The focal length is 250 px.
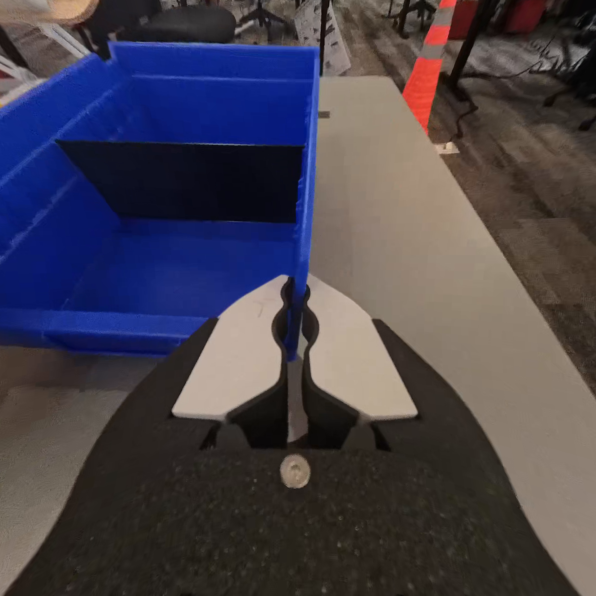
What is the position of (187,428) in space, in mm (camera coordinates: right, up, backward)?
(-27, -31, -60)

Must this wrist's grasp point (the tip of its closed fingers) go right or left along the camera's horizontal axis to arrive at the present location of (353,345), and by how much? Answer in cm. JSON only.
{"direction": "right", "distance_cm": 1.9}

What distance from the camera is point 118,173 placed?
0.693 ft

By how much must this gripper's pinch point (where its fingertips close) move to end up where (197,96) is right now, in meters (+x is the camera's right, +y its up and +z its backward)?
(-0.110, 0.211, -0.131)

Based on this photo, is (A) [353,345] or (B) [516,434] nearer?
(A) [353,345]

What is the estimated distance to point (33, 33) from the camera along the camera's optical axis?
2987 millimetres

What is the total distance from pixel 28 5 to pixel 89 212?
0.257m

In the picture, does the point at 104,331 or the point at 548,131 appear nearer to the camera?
the point at 104,331

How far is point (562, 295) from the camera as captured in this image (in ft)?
3.277

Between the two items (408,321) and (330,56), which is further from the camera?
(330,56)

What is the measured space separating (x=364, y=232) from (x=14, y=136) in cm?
27.7

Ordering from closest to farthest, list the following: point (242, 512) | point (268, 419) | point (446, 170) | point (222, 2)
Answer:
1. point (242, 512)
2. point (268, 419)
3. point (446, 170)
4. point (222, 2)

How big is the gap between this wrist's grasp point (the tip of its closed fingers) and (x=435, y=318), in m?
0.124

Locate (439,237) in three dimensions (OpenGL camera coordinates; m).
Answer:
(0.138, 0.059, -0.245)

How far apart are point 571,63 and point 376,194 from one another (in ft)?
13.134

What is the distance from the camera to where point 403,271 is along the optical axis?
0.223 meters

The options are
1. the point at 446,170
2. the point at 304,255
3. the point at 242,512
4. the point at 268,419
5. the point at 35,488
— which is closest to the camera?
the point at 242,512

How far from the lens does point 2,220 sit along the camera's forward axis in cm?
16.5

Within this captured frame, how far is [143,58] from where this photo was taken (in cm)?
25.1

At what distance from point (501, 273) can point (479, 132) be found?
2172 millimetres

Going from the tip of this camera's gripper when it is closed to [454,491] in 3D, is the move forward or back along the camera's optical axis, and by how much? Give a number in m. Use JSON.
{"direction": "back", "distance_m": 0.096}

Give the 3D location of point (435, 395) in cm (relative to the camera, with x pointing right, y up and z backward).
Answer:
(3.8, -2.7, -6.8)

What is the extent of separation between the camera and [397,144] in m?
0.344

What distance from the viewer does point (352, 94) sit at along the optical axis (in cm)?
43.8

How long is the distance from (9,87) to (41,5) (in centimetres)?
32.3

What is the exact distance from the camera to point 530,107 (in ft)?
6.387

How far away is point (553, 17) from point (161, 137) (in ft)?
19.154
